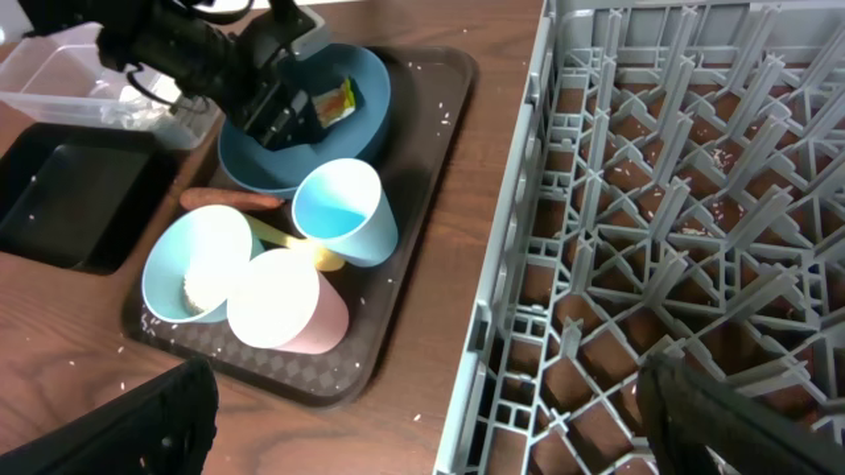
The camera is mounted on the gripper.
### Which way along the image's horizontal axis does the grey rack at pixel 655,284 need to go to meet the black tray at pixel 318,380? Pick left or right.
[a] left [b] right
a

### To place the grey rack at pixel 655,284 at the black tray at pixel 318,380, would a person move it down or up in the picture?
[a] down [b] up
a

